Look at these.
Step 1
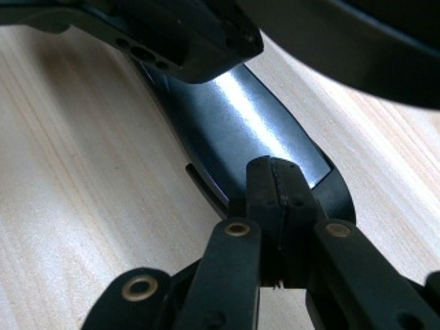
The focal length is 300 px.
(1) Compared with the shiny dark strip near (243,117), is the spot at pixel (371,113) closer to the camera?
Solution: No.
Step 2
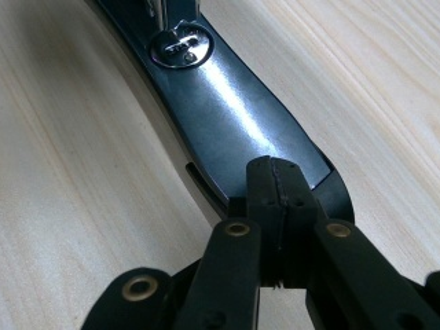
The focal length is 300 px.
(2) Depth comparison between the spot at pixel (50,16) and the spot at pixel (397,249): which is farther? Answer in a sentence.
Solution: The spot at pixel (50,16), it's more distant.
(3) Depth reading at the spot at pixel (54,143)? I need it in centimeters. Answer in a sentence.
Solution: The depth is 13.2 cm.
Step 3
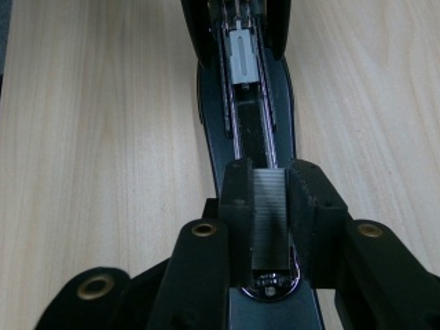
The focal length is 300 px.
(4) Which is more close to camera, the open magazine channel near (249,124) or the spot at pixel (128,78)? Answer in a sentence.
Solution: The closer one is the open magazine channel near (249,124).
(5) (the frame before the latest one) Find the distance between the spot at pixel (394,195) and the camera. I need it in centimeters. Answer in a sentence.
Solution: Its depth is about 13.4 cm.
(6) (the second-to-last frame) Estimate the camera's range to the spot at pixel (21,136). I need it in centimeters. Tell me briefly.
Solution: Roughly 13.2 cm from the viewpoint.
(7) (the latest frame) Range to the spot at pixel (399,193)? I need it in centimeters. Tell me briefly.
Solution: Roughly 15.2 cm.
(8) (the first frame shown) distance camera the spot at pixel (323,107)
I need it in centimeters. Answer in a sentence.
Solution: The spot at pixel (323,107) sits about 14.7 cm away.
